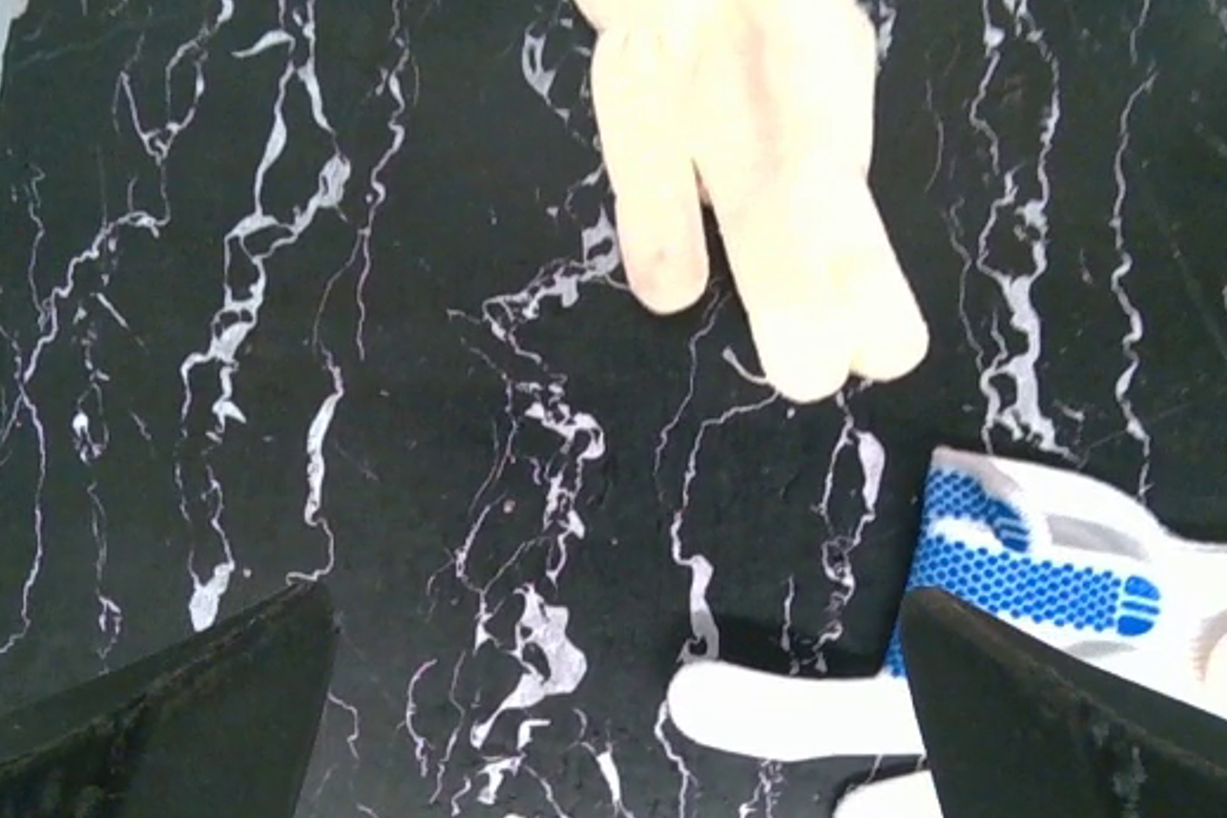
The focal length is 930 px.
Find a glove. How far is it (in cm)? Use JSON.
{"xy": [736, 55], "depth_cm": 32.8}
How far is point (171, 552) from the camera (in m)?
0.339
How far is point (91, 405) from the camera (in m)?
0.348
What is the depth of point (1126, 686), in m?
0.098
